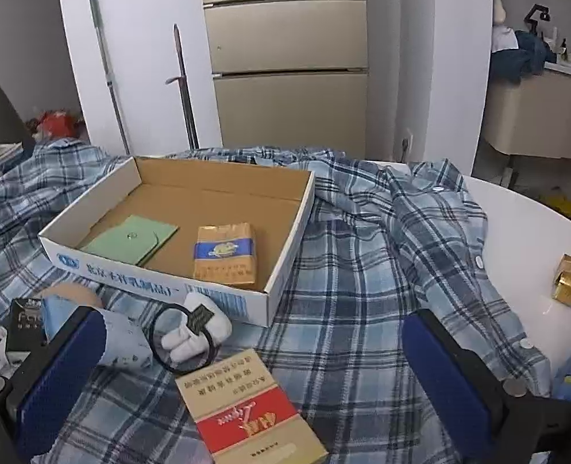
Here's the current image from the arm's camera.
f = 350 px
**how far pixel (386, 245) from pixel (397, 216)
Give it in centimeters.**
3.0 centimetres

**Let me check the distance from pixel (146, 242) to pixel (257, 312). Give it in centimeters.**
15.3 centimetres

**Is pixel (485, 325) located more distant from the camera compared to pixel (146, 242)? (yes/no)**
no

**Which is closer to where the photo was taken from, pixel (365, 116) or pixel (386, 245)?**
pixel (386, 245)

**Has pixel (257, 312) got more than 20 centimetres of space between it and the camera? (yes/no)**
yes

